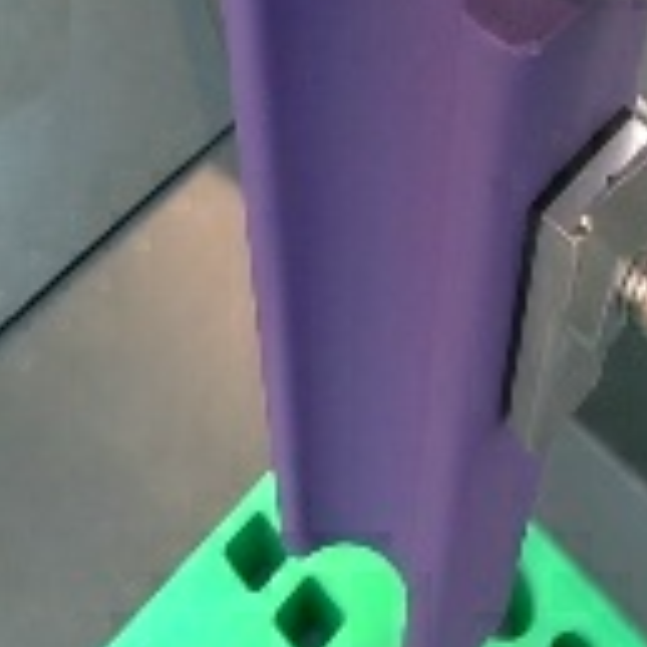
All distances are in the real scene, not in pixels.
Measured point to point, pixel <37, 599> and pixel <137, 228> are 21.3 cm apart.
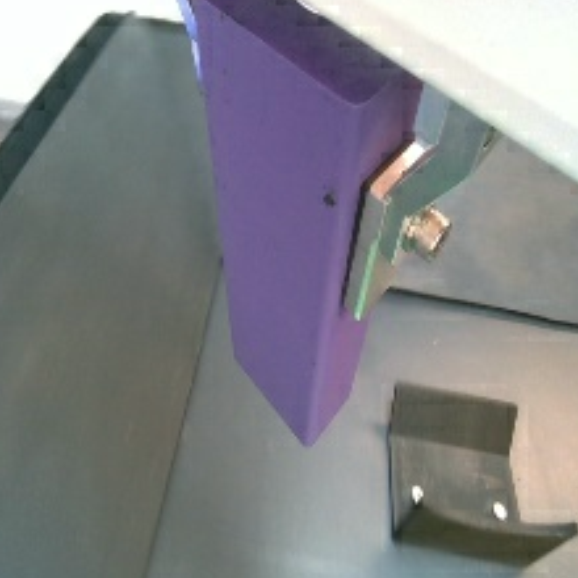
Measured point to point, pixel <153, 503> and pixel <114, 116> are 28.7 cm apart.
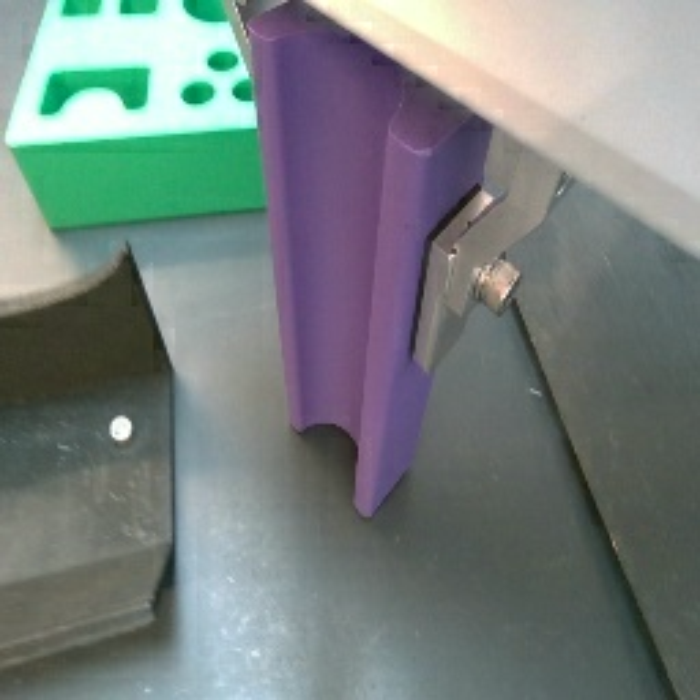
Measured point to point, pixel <419, 504> and pixel <613, 515> are 9.4 cm apart.
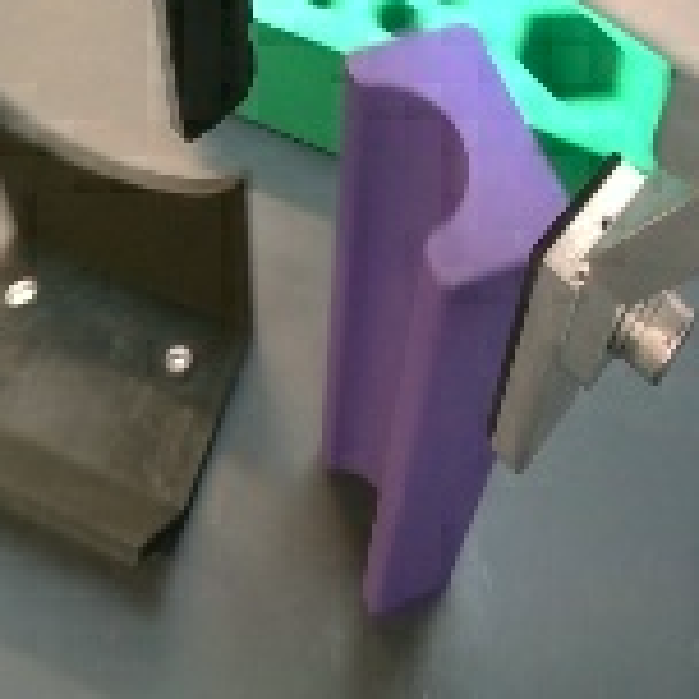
Measured point to point, pixel <406, 232> and pixel <209, 489> are 12.9 cm apart.
